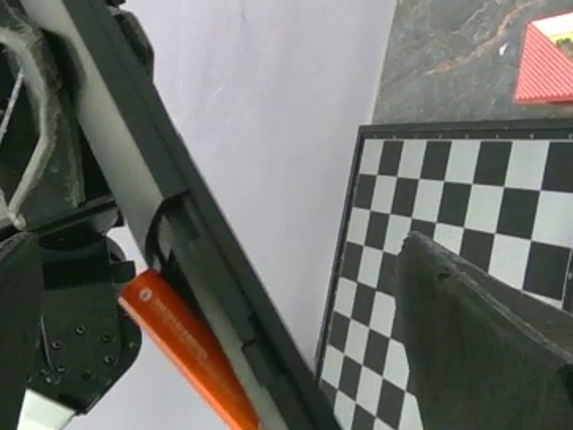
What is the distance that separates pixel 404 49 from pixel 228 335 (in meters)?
0.629

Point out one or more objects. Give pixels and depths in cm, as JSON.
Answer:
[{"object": "orange battery", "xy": [196, 365], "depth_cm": 13.3}, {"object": "chessboard", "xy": [477, 207], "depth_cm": 54.5}, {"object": "black remote control", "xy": [97, 87], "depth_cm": 14.2}]

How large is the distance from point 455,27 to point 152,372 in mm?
488

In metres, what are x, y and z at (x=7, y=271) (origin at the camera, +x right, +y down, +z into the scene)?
(-0.051, 0.010, 0.121)

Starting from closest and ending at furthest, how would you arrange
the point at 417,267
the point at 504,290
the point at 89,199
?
1. the point at 504,290
2. the point at 417,267
3. the point at 89,199

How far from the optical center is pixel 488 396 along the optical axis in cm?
10.2

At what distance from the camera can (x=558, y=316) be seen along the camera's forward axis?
0.336ft

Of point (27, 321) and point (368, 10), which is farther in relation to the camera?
point (368, 10)

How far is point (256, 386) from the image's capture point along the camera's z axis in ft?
0.391

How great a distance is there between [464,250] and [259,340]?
1.484 feet

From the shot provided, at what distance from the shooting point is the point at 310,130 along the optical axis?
806 millimetres

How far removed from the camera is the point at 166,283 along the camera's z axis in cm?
13.8

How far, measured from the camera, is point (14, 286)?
12.5cm

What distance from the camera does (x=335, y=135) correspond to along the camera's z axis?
82.0 cm

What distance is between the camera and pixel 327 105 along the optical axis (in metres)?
0.811

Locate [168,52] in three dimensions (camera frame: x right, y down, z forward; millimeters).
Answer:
(-130, -176, 725)

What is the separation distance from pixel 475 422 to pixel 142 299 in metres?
0.067

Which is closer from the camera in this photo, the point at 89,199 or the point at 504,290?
the point at 504,290
